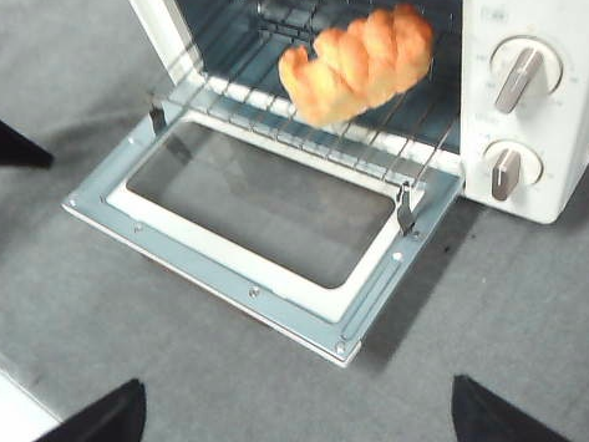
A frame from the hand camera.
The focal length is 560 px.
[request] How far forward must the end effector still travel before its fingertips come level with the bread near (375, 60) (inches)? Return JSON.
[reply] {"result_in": 11.2}
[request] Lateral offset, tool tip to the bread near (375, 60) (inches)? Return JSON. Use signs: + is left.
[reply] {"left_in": -2.0}
